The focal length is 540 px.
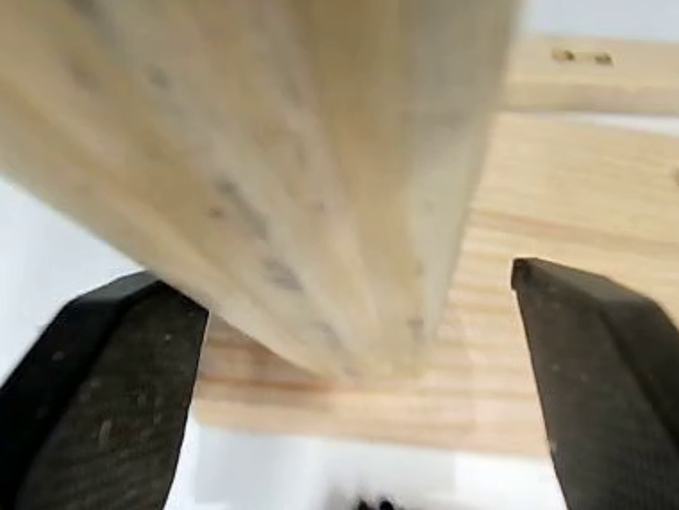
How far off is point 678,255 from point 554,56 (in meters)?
0.107

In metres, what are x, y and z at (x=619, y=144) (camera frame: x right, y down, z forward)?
(0.115, -0.045, 0.213)

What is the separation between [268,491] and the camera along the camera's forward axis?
167 mm

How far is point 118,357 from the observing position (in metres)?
0.070

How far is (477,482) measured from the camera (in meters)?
0.168

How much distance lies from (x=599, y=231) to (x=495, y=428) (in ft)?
0.280

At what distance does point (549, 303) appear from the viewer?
8.6cm

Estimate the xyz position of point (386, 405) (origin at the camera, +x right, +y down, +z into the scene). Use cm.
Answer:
(1.4, 4.4, 15.8)

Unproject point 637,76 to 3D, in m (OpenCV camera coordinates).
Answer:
(0.133, -0.080, 0.232)

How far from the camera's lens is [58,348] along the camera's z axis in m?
0.068

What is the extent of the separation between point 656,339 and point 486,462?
0.392 ft

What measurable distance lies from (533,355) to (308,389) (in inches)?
3.15

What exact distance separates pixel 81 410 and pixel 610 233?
18.3cm

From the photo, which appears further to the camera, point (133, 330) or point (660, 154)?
point (660, 154)

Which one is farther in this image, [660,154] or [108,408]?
[660,154]

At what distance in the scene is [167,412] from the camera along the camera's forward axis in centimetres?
8.3

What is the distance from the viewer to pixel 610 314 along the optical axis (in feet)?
0.228

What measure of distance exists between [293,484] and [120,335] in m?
0.115

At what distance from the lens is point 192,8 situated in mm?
45

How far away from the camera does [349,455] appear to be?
17.2 cm
